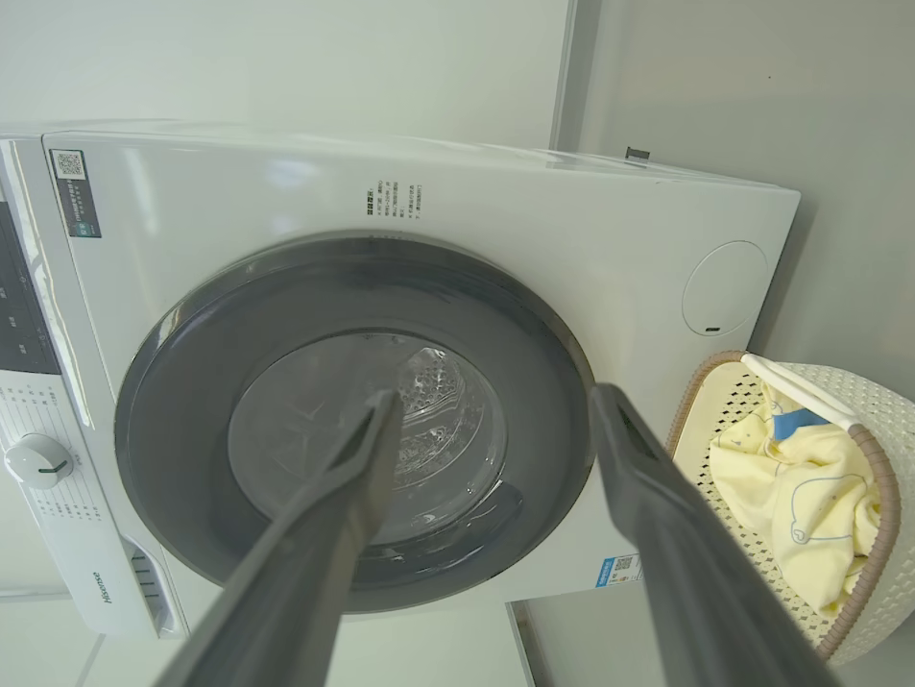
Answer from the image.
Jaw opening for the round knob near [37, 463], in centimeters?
Somewhere near 5.3 cm.
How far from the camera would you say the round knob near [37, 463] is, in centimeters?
Maybe 43.9 cm.
